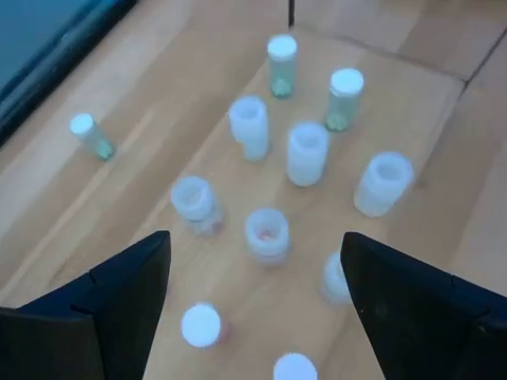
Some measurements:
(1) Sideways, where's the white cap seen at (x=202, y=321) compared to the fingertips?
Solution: left by 2.5 centimeters
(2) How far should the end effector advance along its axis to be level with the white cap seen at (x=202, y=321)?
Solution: approx. 8.6 centimeters
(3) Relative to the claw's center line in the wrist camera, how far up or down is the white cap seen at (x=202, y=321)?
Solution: down by 10.1 centimeters
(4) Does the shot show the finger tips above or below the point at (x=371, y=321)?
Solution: above
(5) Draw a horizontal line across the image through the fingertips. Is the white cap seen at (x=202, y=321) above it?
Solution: no
